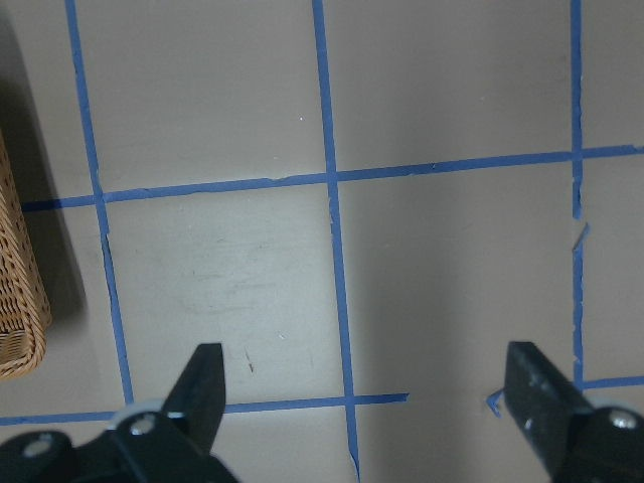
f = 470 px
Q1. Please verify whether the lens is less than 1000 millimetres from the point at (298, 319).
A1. yes

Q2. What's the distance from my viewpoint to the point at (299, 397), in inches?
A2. ~20.0 inches

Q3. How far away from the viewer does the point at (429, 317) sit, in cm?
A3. ~48.9 centimetres

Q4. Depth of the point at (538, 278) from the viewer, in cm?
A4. ~47.9 centimetres

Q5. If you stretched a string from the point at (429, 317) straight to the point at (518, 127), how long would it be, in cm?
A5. ~20.9 centimetres

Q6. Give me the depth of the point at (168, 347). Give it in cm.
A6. ~50.6 centimetres

